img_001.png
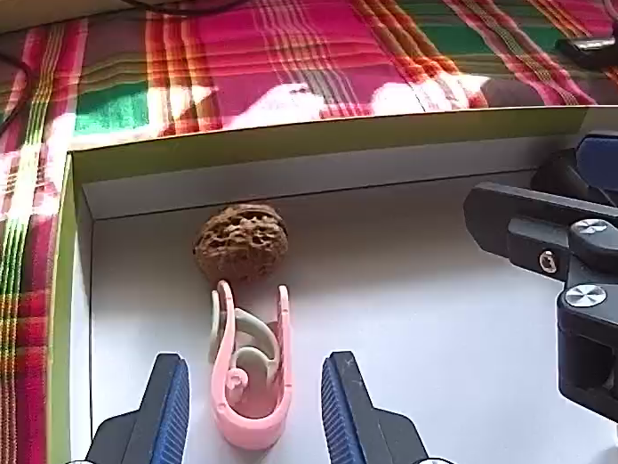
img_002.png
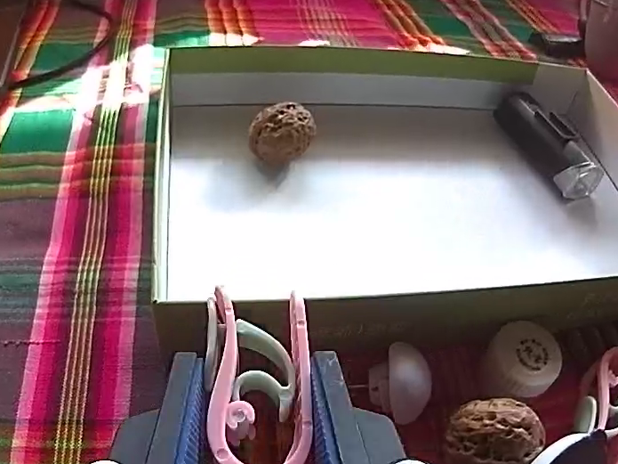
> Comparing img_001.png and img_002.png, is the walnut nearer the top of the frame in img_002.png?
yes
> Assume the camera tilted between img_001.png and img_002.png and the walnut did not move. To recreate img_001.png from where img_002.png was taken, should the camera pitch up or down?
up
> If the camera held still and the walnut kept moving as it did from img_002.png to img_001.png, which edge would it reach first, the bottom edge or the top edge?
the bottom edge
